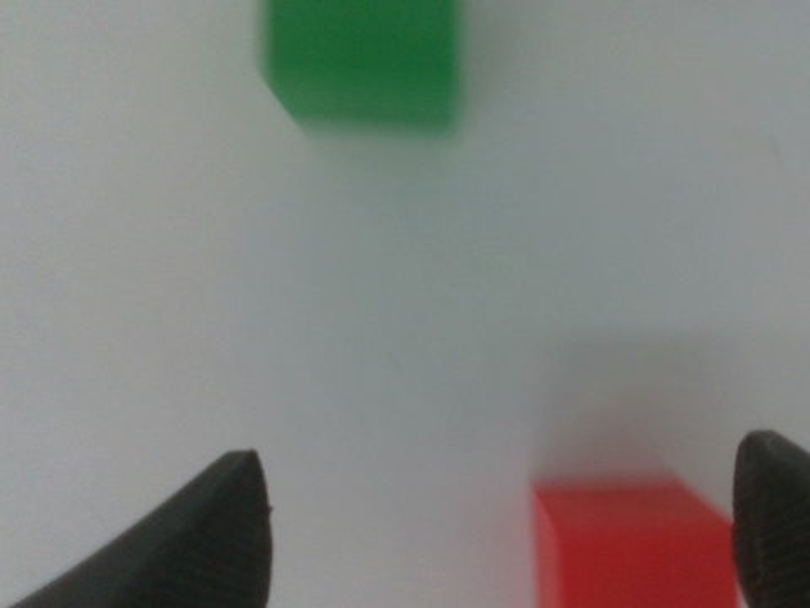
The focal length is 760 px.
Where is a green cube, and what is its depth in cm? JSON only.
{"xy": [365, 63], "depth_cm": 19.8}
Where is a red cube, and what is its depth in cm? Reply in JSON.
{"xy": [635, 544], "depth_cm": 17.2}
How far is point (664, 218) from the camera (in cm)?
23.8
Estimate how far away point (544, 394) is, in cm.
23.5
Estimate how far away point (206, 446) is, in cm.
22.6
